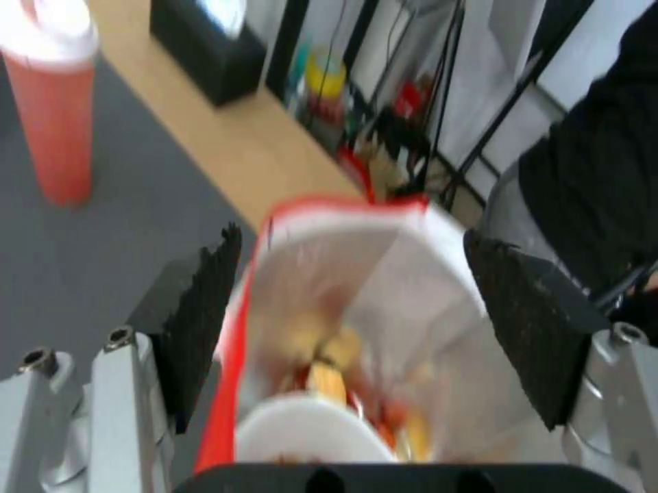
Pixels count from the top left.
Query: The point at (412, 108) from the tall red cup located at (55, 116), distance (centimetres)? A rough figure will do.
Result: 245
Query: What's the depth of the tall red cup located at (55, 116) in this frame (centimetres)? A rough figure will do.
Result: 37
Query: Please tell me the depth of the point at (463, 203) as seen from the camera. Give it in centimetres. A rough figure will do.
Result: 253
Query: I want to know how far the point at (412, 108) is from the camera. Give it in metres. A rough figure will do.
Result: 2.53
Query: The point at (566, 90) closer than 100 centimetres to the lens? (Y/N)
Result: N
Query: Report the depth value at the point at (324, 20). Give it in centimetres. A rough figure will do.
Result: 111
